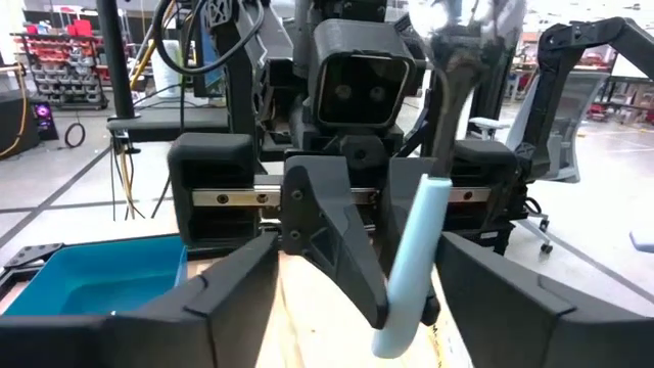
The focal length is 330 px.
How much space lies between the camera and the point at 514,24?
7.7 centimetres

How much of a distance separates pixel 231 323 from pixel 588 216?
3.381 metres

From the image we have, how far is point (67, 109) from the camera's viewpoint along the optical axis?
16.185 feet

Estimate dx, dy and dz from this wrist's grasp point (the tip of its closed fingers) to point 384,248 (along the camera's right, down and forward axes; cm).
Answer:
(1.7, 1.1, 5.3)

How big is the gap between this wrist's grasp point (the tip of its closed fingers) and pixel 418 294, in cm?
2.6

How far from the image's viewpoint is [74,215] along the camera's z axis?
245.9 cm

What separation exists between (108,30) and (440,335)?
3.435ft

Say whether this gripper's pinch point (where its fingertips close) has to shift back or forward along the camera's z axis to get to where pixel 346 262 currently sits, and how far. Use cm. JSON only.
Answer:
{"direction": "forward", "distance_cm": 2.4}

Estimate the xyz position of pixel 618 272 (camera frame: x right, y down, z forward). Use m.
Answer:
(1.771, 0.523, 2.008)

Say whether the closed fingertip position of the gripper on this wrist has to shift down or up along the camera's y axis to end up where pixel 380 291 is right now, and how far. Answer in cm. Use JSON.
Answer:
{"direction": "down", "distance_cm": 1.8}

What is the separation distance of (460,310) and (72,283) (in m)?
0.615

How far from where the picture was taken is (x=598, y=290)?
1.851m

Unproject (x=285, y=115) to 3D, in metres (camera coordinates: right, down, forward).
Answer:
(-0.039, -0.064, 0.295)

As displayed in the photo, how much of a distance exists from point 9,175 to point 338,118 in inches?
164.85

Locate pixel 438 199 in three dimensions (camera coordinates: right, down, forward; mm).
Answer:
(31, 4, 95)

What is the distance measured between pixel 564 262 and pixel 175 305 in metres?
2.587

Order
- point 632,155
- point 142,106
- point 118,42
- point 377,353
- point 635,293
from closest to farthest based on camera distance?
point 377,353 < point 118,42 < point 142,106 < point 635,293 < point 632,155

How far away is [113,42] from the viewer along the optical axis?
88.0 cm

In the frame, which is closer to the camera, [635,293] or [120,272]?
[120,272]

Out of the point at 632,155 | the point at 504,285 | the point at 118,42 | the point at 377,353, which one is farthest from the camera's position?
the point at 632,155

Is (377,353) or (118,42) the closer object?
(377,353)

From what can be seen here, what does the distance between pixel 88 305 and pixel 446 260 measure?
1.872 feet

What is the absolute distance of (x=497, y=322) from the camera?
0.074 m

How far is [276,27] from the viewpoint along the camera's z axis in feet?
1.185

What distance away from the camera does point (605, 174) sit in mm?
3584

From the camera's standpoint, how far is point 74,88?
476.6cm

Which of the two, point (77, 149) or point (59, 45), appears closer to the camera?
point (77, 149)
